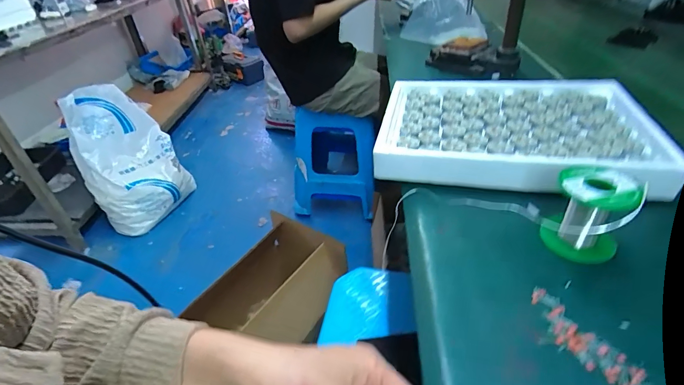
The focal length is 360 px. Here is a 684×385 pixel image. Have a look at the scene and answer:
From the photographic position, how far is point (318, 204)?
157.9cm

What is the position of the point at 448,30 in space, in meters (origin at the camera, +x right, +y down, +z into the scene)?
(0.294, -0.444, 0.982)

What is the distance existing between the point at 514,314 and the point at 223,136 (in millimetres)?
2199

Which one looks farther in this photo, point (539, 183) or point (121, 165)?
point (121, 165)

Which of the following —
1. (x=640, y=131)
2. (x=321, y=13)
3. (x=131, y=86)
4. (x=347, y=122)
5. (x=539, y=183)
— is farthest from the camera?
(x=131, y=86)

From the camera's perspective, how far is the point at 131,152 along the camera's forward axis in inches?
59.78

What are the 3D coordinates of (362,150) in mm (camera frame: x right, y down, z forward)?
(77, -156, 1335)

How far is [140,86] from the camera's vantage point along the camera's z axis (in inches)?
98.33

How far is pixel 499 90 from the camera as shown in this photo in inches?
23.37

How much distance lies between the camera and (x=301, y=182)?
151.9 centimetres

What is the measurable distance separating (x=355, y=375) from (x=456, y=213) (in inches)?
9.72

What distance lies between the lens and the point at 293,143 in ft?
7.17

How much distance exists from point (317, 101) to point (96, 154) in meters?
0.92

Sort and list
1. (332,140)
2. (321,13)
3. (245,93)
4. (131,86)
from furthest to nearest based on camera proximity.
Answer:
(245,93) > (131,86) > (332,140) > (321,13)

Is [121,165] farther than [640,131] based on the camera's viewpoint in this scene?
Yes

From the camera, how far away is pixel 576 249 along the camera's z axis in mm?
367

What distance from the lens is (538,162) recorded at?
414mm

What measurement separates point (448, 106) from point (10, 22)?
1665 millimetres

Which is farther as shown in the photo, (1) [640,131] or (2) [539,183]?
(1) [640,131]

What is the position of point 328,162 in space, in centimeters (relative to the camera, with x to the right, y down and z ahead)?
(-7.0, -15.8, 186.9)

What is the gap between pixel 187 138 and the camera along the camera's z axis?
7.378 feet

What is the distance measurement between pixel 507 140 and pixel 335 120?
86.5cm

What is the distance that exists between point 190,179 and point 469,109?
1.55 m
